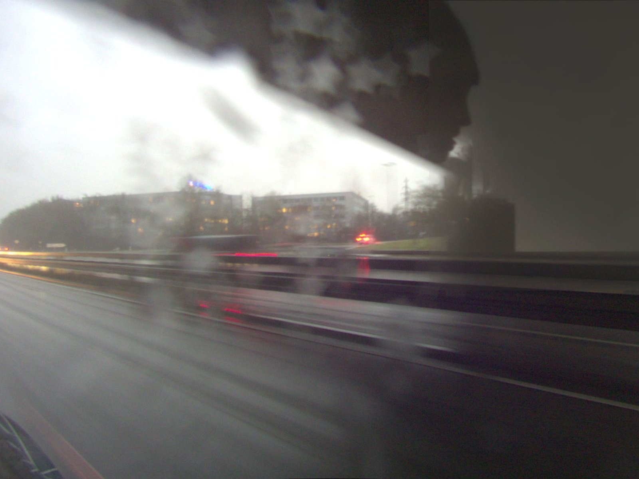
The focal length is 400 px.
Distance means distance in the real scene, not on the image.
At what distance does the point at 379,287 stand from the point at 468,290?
1448mm

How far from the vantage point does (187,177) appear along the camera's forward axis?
7880 cm

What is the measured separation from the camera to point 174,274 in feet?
37.6

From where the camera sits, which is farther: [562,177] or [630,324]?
[562,177]

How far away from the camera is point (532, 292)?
5784mm

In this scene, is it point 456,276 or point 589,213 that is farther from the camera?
point 589,213

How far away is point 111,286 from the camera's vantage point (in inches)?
596

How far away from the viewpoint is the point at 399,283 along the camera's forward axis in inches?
286

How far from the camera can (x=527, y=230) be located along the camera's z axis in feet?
103

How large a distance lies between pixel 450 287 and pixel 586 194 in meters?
29.8

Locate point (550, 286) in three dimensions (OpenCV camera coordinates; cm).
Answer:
(318, 64, 539)

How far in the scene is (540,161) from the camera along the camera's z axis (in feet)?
71.6

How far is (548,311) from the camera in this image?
195 inches

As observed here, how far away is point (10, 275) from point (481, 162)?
2543cm

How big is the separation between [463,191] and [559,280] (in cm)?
1562

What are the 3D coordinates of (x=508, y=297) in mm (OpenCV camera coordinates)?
(2525, 750, 5254)

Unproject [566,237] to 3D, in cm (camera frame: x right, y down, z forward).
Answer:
(1830, -16, 2892)

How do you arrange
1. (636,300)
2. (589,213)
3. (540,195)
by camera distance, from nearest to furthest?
(636,300)
(589,213)
(540,195)

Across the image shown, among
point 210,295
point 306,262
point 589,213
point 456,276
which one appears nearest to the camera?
point 456,276

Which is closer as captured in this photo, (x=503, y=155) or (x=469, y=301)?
(x=469, y=301)

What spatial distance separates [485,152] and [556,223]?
17726 mm

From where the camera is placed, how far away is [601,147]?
52.3 feet

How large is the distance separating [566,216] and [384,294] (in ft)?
99.7
